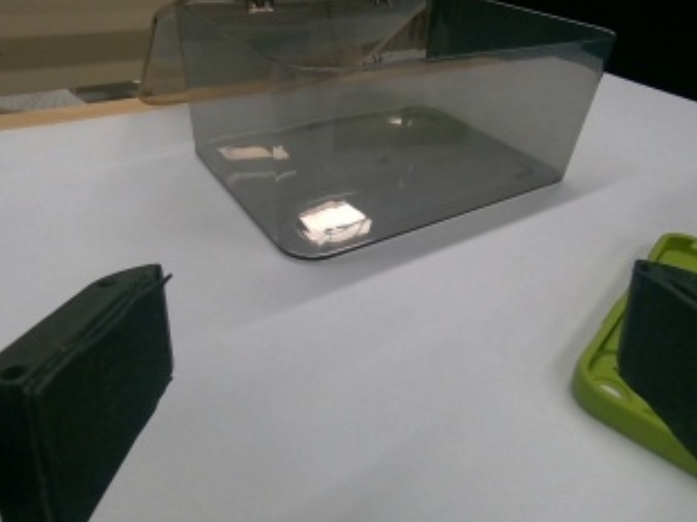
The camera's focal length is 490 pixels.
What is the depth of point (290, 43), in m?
0.36
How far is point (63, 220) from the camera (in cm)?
26.9
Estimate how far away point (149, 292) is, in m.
0.08
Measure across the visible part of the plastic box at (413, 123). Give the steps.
Real span ~ 25.0 cm
Endpoints: (193, 123), (581, 123)
Span in pixels = 581 - 193 = 388 px
